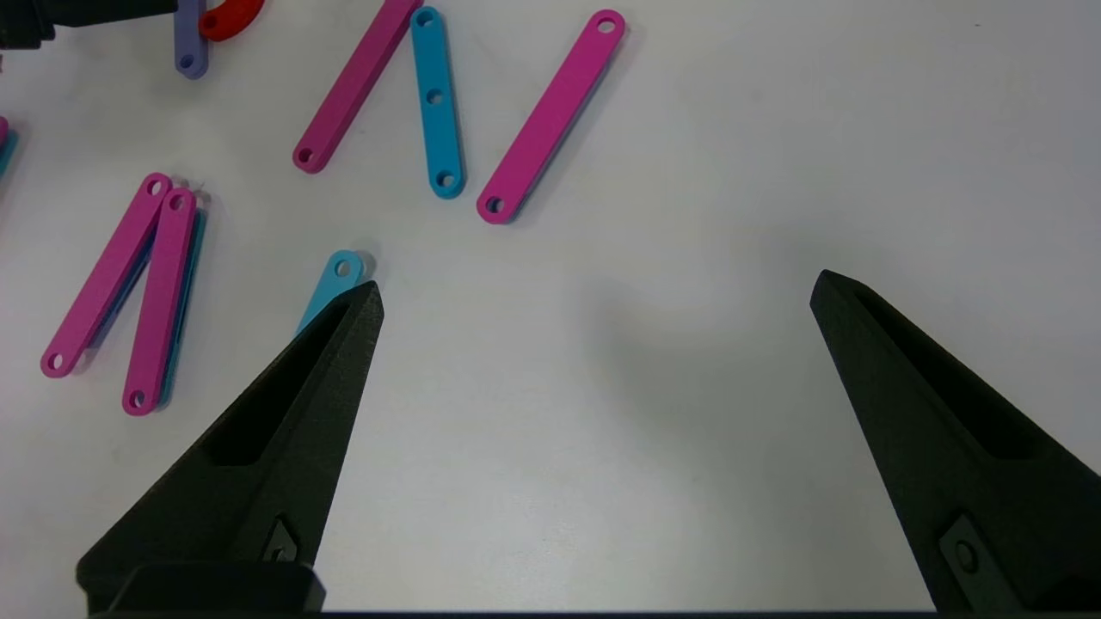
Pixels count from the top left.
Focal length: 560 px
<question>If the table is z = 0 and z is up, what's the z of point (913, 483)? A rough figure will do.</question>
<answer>Its height is 0.17 metres.</answer>
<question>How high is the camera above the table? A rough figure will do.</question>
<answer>The camera is at 0.27 metres.</answer>
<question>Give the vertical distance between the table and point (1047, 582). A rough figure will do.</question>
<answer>Its height is 0.19 metres.</answer>
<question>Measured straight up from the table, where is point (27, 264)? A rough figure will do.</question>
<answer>Its height is 0.00 metres.</answer>
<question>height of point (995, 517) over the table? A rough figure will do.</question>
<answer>It's 0.19 metres up.</answer>
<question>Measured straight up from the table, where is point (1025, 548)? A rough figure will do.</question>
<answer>It's 0.19 metres up.</answer>
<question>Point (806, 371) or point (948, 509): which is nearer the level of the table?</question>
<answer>Point (806, 371) is lower.</answer>
